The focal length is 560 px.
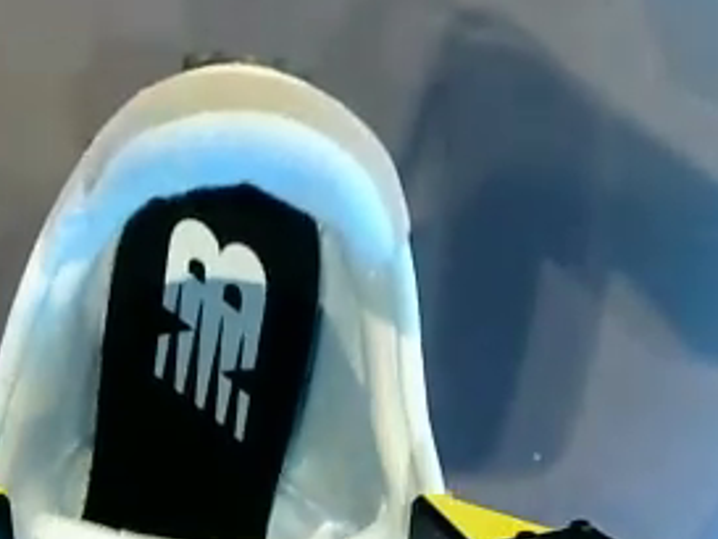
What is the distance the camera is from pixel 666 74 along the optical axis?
0.270 m

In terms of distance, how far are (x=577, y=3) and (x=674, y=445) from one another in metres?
0.244

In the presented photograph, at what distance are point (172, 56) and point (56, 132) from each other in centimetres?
5.0

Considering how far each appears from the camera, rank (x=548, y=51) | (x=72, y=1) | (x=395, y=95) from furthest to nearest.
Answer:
(x=548, y=51), (x=395, y=95), (x=72, y=1)

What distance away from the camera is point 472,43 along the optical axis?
0.729ft

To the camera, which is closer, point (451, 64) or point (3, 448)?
point (3, 448)

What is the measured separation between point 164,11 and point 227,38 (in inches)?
1.00

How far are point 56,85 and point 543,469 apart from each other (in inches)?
10.32

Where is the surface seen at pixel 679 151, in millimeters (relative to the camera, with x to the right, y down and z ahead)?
(187, -67, 273)

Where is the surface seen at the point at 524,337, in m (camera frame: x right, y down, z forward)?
(0.073, 0.028, 0.234)

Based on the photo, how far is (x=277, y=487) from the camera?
0.150 meters

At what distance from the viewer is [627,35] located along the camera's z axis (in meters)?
0.258

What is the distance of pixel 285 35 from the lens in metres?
0.194

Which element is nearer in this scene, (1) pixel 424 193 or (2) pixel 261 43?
(2) pixel 261 43

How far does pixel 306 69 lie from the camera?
197 millimetres

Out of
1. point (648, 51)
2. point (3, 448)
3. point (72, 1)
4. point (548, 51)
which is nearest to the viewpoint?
point (3, 448)

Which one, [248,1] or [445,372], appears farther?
[445,372]

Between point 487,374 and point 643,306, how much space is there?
10.4cm

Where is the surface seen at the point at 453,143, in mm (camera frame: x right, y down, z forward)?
(40, -50, 219)

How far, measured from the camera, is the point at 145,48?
17.6 cm

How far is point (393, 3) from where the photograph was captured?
20.9 centimetres

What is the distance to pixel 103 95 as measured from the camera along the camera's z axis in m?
0.172

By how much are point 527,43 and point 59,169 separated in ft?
0.672
